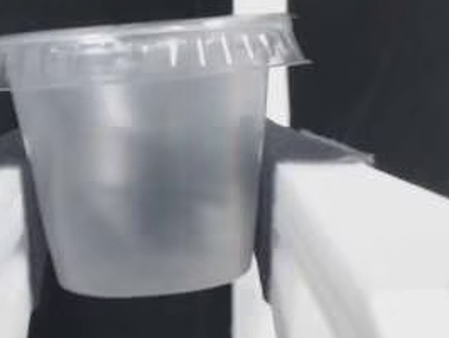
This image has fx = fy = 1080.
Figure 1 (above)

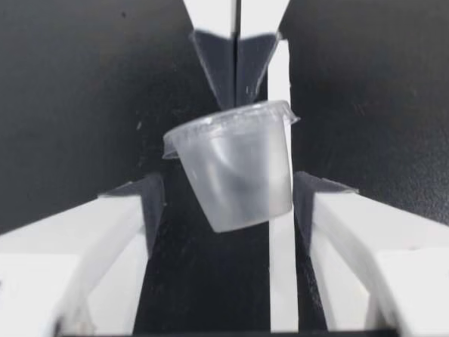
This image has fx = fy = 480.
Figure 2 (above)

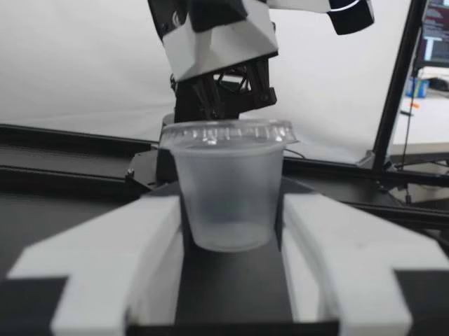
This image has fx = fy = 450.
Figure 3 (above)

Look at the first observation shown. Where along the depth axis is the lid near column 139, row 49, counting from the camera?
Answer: 0.102 m from the camera.
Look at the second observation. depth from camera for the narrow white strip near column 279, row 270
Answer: Maybe 0.160 m.
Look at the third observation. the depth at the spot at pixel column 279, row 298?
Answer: It's 0.427 m away.
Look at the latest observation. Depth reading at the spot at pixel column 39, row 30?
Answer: 0.807 m, roughly.
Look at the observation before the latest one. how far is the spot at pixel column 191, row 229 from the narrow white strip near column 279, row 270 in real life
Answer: ~0.033 m
